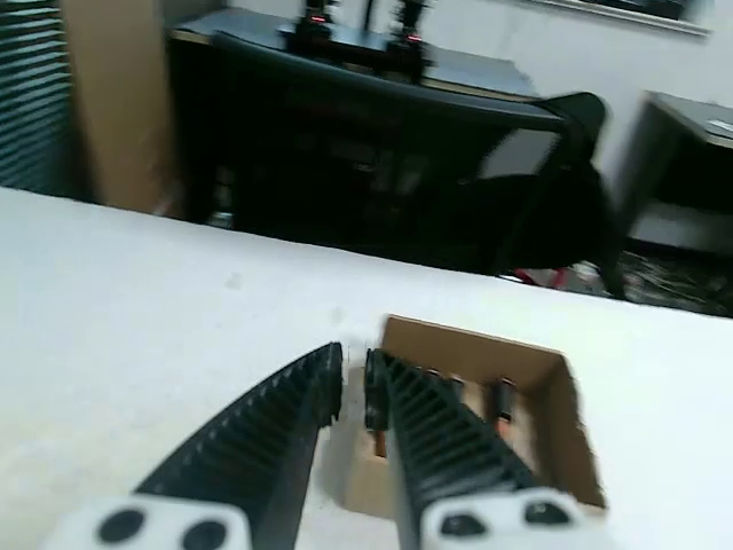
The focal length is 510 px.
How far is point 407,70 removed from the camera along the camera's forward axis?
1.146 m

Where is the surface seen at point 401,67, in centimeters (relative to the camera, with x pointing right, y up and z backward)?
(5.5, 46.1, -114.5)

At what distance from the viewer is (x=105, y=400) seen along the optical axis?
14.42 inches

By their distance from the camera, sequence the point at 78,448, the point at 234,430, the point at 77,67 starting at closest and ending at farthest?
the point at 234,430 < the point at 78,448 < the point at 77,67

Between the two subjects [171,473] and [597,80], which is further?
[597,80]

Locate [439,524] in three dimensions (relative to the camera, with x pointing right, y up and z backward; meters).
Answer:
(0.009, -0.036, -0.075)

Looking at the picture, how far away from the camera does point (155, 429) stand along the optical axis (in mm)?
352

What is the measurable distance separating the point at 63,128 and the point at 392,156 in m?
0.783

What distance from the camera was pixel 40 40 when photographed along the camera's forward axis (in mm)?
942

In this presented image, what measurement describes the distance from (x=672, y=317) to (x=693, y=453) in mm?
206

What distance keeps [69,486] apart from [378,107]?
0.455m

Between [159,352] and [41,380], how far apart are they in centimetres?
8.0

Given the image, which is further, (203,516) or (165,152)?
(165,152)

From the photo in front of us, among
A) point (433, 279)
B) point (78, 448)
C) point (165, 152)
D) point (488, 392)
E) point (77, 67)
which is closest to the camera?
point (78, 448)

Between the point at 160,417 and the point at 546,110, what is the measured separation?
1.537ft

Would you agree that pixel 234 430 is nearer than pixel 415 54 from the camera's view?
Yes

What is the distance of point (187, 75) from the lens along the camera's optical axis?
61.64 inches

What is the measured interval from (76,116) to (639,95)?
5.736ft

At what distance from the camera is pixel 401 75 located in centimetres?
115.1

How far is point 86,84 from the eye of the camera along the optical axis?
3.547 feet

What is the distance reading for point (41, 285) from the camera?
1.500 ft

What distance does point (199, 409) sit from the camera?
1.222 ft

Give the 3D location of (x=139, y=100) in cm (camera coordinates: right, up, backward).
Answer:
(-60.0, 44.3, -131.1)
